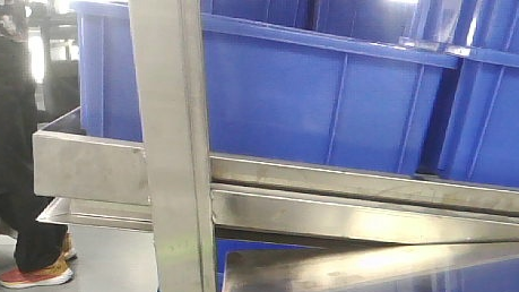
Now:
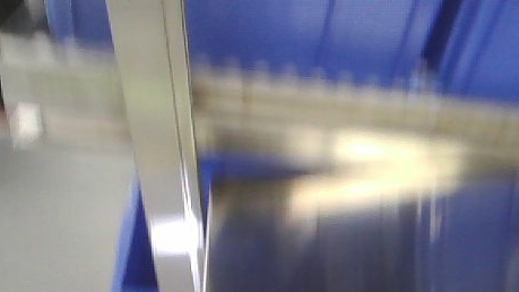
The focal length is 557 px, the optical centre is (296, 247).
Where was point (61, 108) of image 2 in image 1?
[86, 199]
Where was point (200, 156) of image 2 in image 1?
[216, 238]
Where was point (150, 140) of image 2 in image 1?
[169, 219]
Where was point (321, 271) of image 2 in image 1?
out of view
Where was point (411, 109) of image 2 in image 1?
[417, 191]
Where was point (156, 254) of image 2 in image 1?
out of view
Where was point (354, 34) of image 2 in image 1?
[359, 134]
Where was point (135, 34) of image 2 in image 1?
[159, 117]
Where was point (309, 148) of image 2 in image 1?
[321, 227]
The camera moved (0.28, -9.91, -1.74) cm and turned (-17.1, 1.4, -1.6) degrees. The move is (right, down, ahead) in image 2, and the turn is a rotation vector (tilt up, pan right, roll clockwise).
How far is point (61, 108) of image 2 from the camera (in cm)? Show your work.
Match in image 1: (86, 199)
Lens distortion: small
Corrected for the turn = (86, 199) rotated by (17.1, -1.4, 1.6) degrees = (57, 13)
Shift in y = 13 − 108 = -95 px
Pixels from centre = 13 − 247 = -234 px
Depth = (focal length × move down − pixels from centre × move ahead) ÷ shift = (557 × (-9.91) − (-234) × (-1.74)) ÷ (-95) = (-5519.87 − 407.16) ÷ (-95) = -5927.03 ÷ (-95) = 62.4 cm
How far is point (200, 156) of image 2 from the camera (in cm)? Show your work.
Match in image 1: (216, 238)
Lens distortion: small
Corrected for the turn = (216, 238) rotated by (17.1, -1.4, 1.6) degrees = (200, 63)
Shift in y = 63 − 156 = -93 px
Pixels from centre = 63 − 247 = -184 px
Depth = (focal length × move down − pixels from centre × move ahead) ÷ shift = (557 × (-9.91) − (-184) × (-1.74)) ÷ (-93) = (-5519.87 − 320.16) ÷ (-93) = -5840.03 ÷ (-93) = 62.8 cm
